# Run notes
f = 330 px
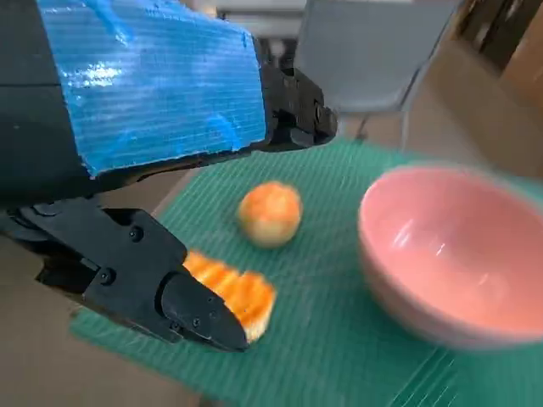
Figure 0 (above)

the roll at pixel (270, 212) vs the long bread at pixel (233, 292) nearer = the long bread
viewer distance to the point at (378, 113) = 1194 mm
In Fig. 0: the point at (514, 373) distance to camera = 307 mm
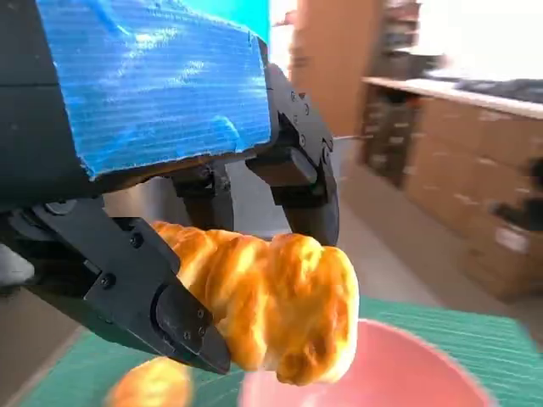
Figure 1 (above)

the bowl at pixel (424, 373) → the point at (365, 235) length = 2022 mm
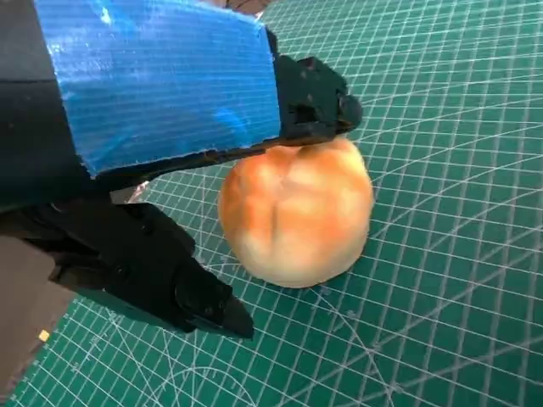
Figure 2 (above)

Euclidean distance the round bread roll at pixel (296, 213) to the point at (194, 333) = 87 mm
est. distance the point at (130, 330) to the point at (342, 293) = 118 mm
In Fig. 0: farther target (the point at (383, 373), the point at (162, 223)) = the point at (162, 223)
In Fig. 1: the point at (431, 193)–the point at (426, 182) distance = 102 mm
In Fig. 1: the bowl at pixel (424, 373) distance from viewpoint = 315 mm
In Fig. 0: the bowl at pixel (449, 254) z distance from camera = 386 mm
